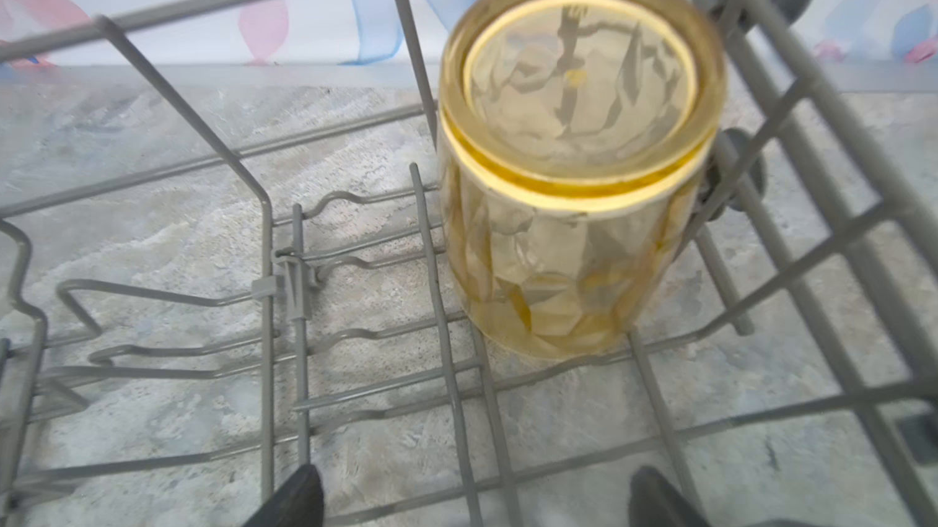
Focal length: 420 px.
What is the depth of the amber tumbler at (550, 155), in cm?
9.0
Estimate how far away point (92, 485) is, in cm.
15.8
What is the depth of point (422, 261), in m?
0.185
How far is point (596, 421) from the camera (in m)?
0.152
